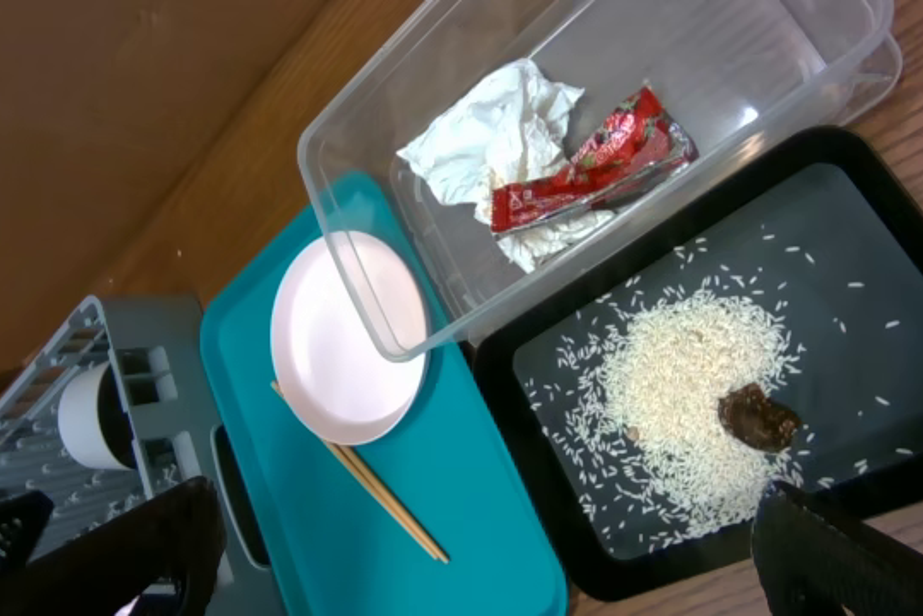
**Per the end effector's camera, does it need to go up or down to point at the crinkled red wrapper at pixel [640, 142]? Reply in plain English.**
Up in the wrist-cam view.

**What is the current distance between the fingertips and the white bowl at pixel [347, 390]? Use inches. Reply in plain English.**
About 17in from the white bowl at pixel [347, 390].

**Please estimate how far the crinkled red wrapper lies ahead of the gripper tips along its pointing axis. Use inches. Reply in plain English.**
Roughly 11in ahead of the tips.

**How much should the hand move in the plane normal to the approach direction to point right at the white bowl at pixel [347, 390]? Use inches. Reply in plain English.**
Move the gripper 5in left and 8in down.

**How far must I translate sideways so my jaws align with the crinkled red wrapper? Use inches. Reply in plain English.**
Looks like 4in right.

